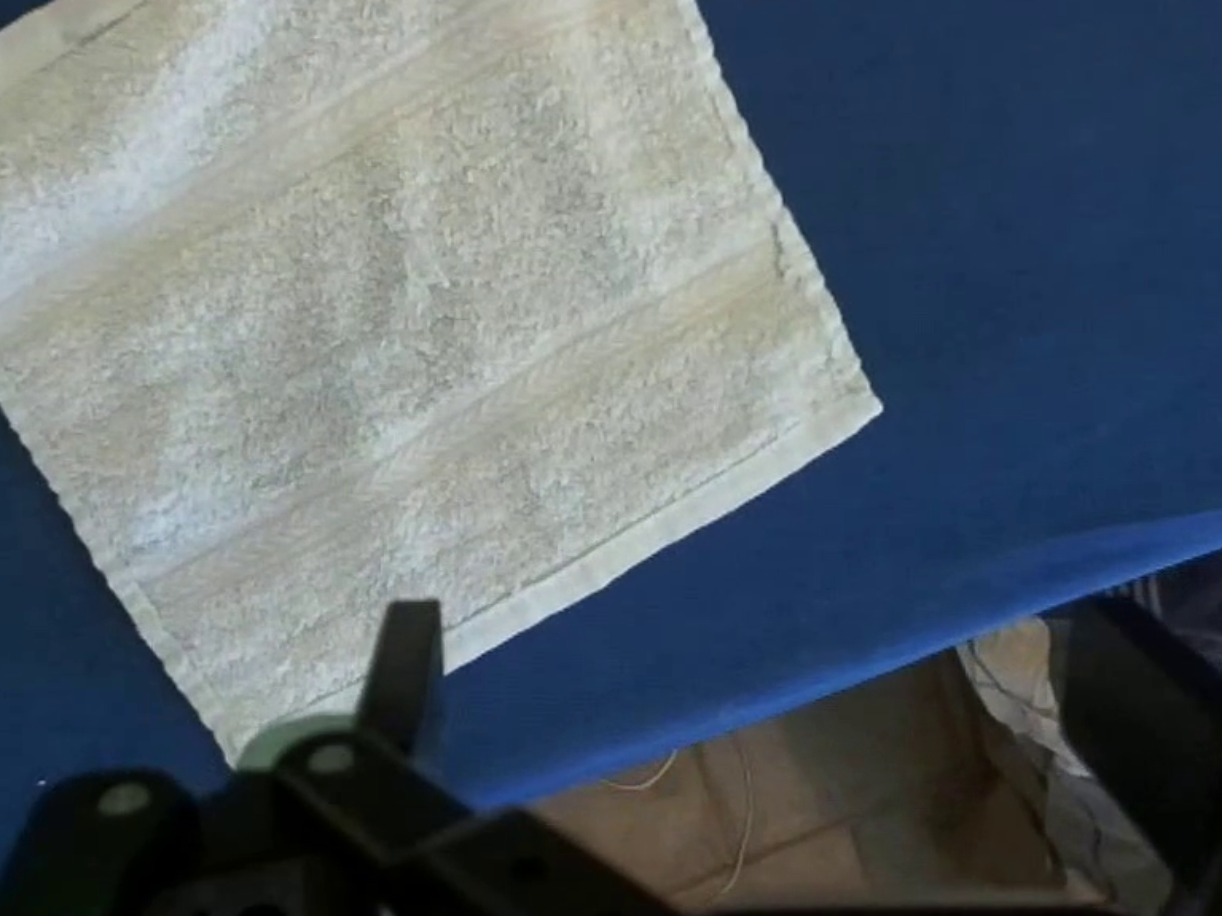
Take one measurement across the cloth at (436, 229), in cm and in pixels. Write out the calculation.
Physical size ≈ 22.9 cm
Endpoints: (31, 452), (717, 76)
Apparent size = √((717 - 31)² + (452 - 76)²) = 782 px
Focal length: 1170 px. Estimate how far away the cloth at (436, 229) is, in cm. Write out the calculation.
Distance = focal length × physical size / apparent size = 1170 × 22.9 / 782 = 34.3 cm
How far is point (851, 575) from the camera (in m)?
0.381
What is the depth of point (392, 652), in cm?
14.0
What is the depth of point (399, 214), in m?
0.337
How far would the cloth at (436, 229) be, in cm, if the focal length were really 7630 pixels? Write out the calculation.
Distance = focal length × physical size / apparent size = 7630 × 22.9 / 782 = 223.4 cm
